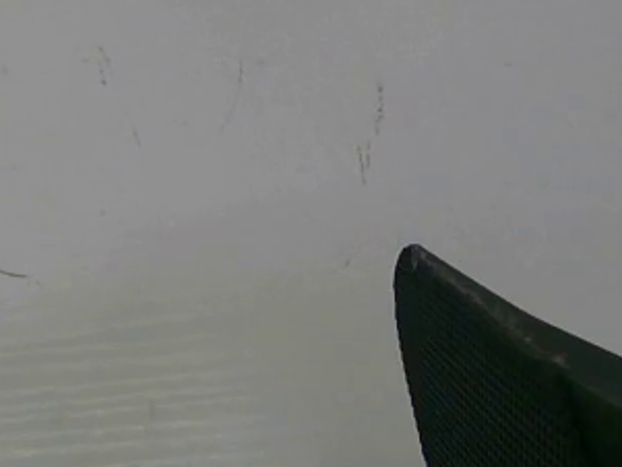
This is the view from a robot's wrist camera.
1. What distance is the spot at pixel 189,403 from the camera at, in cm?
24.2
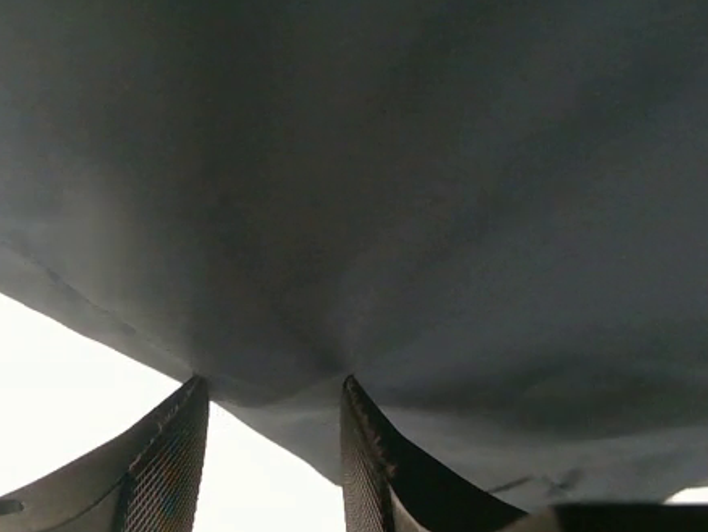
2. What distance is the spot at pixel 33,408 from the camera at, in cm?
17.1
